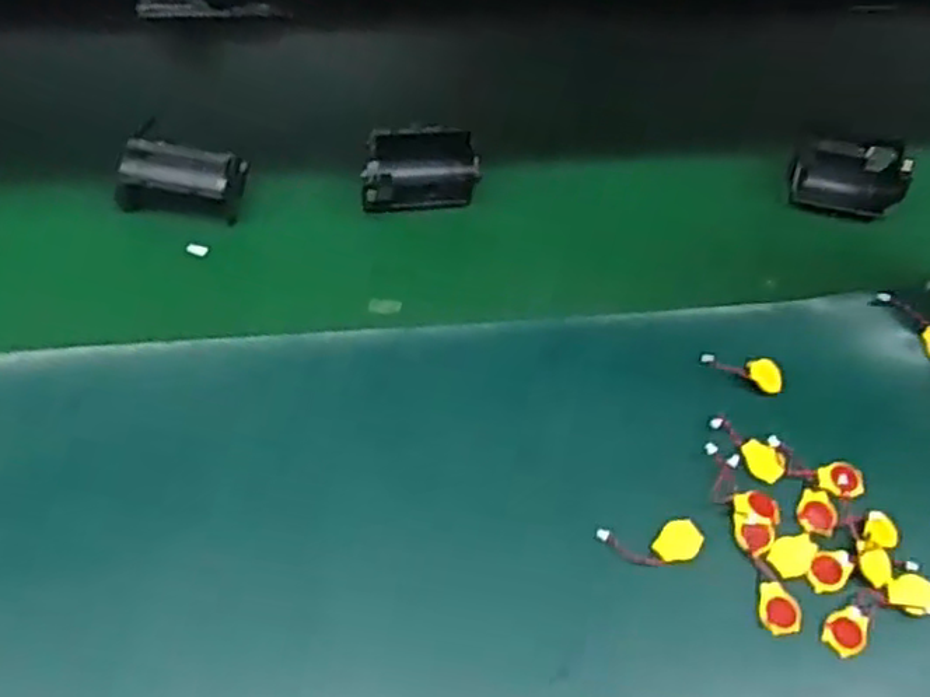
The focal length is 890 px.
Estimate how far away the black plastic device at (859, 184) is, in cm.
60.8
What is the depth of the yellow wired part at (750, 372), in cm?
50.8
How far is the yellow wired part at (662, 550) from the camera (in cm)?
44.7
